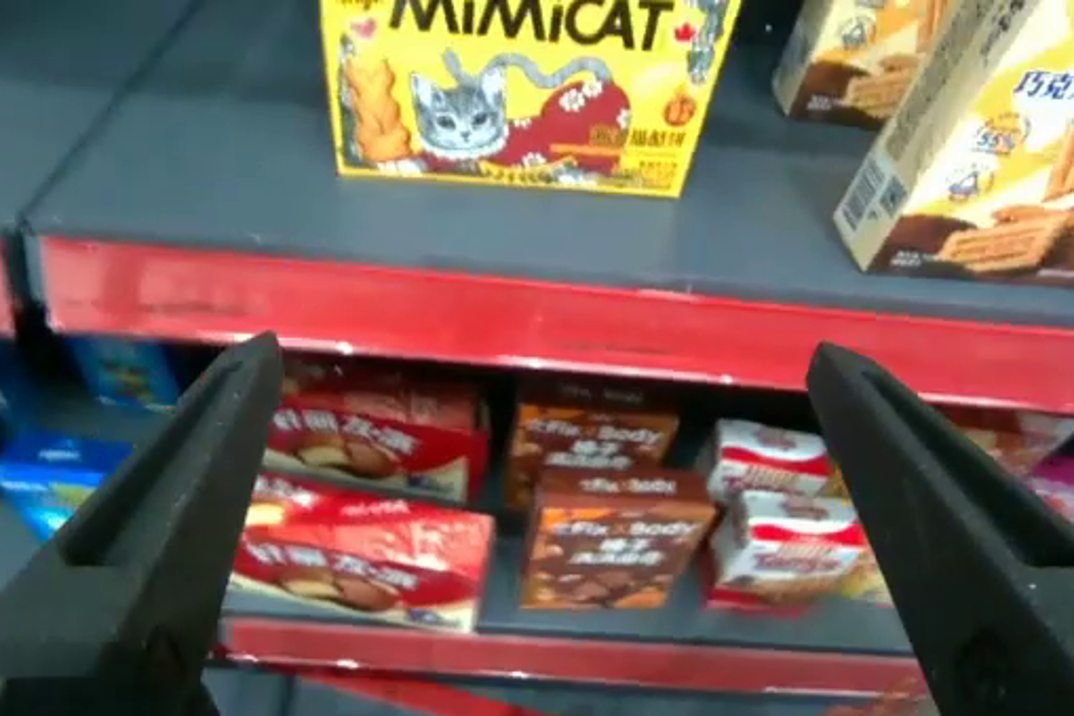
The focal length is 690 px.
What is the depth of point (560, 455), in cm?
66.8
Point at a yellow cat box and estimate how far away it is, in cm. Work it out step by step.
Position in the image: (515, 85)
Edge pixels: (328, 99), (710, 99)
Size in the image = 710 - 328 = 382 px
Real size ≈ 18.5 cm
Distance = focal length * real size / size in the image = 690 * 18.5 / 382 = 33.4 cm
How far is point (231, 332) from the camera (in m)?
0.316
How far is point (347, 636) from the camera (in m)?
0.661
